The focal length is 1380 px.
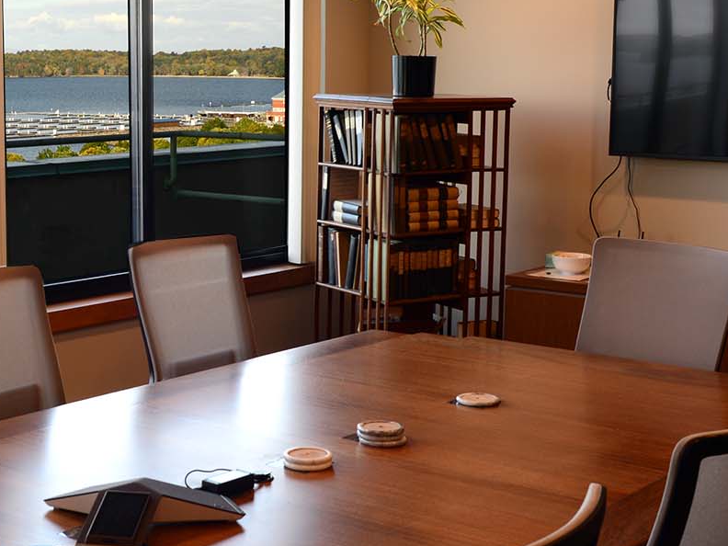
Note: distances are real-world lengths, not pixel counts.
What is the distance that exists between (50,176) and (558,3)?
8.14 ft

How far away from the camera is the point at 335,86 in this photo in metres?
7.05

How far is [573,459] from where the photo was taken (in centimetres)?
308

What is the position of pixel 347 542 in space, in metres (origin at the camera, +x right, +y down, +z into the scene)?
(-0.03, 0.48, 2.49)

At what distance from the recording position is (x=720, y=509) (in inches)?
92.6

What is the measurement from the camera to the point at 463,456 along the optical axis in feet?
10.1

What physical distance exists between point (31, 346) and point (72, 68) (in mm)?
2513

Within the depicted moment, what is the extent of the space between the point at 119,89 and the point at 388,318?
1.59 meters

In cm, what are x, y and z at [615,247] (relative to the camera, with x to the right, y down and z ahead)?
(79, -8, 456)

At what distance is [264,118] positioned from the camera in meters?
6.93

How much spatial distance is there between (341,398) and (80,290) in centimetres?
266

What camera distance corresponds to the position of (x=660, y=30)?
621 centimetres

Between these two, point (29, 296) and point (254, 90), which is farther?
point (254, 90)

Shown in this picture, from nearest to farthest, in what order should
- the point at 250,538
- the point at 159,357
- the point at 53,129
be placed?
the point at 250,538
the point at 159,357
the point at 53,129

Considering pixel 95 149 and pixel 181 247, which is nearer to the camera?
pixel 181 247

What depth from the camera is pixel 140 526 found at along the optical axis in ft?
7.94

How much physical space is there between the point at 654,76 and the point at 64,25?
2.57 metres

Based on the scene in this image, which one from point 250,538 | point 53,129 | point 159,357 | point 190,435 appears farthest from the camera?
point 53,129

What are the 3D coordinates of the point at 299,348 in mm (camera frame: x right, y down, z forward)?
(-193, 225, 4095)

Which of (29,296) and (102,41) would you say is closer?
(29,296)

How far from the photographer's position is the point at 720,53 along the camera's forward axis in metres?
6.06

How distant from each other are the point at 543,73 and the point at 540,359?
2802 mm

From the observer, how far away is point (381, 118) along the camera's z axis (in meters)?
6.06
